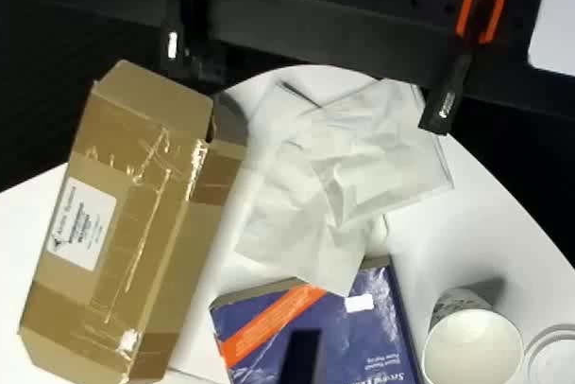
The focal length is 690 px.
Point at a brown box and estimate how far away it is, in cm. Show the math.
Pixel: (156, 157)
Opposite edges: (56, 207), (204, 260)
Size in pixels = sqrt((204 - 56)**2 + (260 - 207)**2) = 157 px
Actual size ~ 14.2 cm
Depth = focal length * actual size / size in pixels = 690 * 14.2 / 157 = 62.4 cm
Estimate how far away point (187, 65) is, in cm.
57.4
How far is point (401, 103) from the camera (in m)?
0.643
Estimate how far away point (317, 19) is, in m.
0.587
